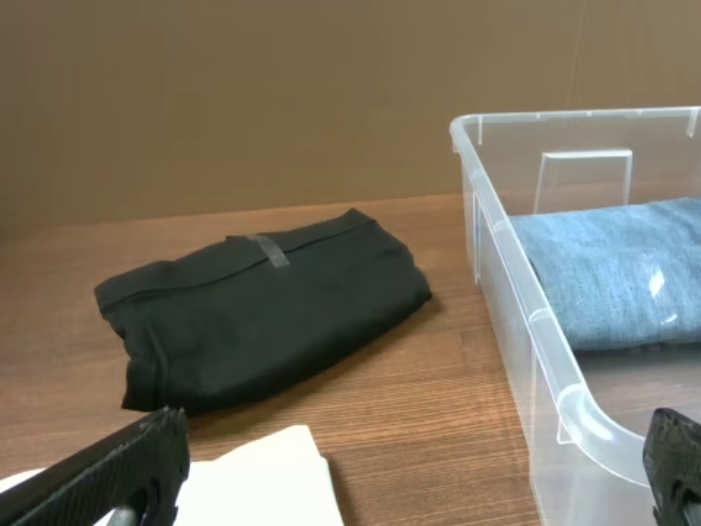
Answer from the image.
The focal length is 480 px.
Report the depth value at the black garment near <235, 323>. 34.2 cm
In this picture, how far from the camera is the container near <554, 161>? 46.6 cm
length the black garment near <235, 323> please 22.3 cm
